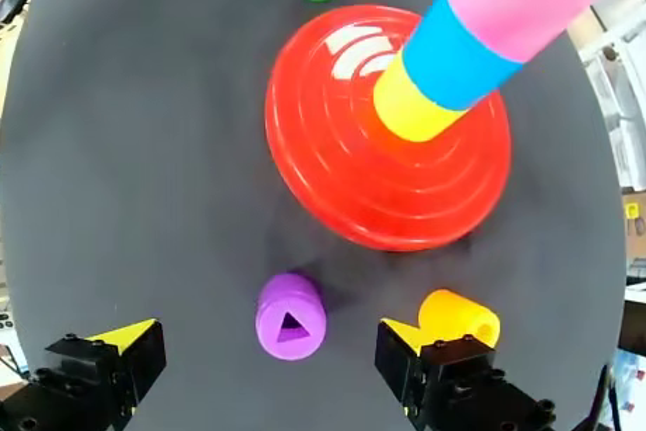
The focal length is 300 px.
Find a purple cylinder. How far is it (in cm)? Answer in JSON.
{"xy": [289, 322], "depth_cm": 12.7}
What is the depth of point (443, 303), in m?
0.15
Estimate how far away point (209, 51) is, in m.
0.18
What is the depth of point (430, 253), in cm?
17.4
